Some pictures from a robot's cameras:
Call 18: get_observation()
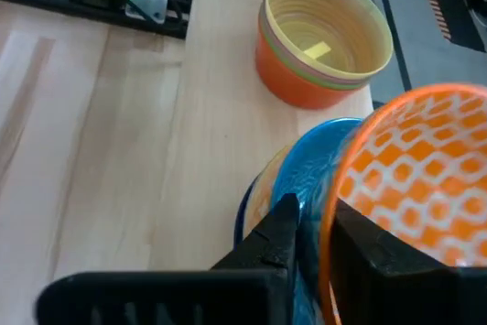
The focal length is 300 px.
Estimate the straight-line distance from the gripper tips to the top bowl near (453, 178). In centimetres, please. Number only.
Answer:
8.1
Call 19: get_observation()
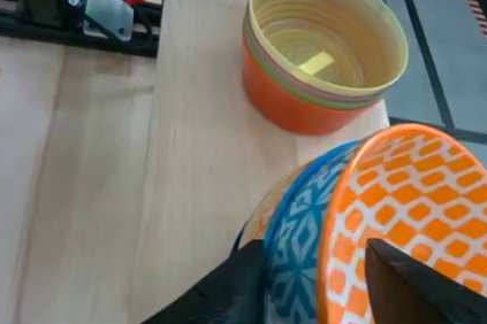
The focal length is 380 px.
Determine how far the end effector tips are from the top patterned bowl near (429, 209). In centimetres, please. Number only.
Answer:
7.2
